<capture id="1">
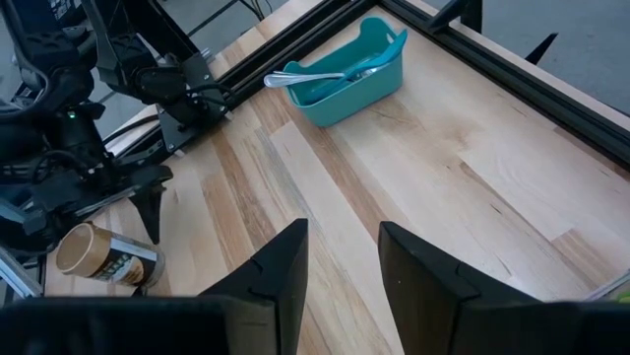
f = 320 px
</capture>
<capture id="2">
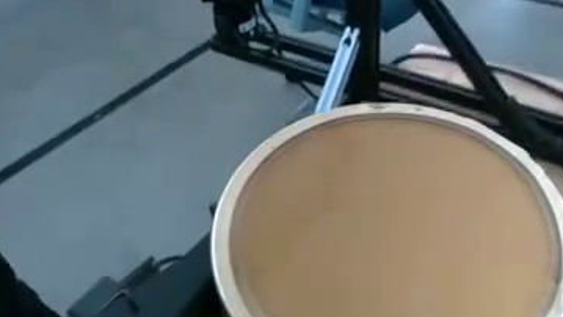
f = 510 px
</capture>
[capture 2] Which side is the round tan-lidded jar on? right
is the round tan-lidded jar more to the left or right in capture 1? left
